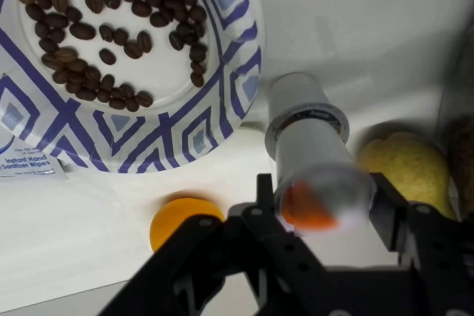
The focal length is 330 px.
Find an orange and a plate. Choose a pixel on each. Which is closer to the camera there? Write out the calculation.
Orange: pixel (186, 207), depth ≈ 26.3 cm
Plate: pixel (151, 140), depth ≈ 21.4 cm
Compare the depths: 21.4 < 26.3
Closer: plate
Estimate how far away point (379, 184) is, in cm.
15.0
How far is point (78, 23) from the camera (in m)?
0.182
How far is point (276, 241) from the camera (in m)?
0.099
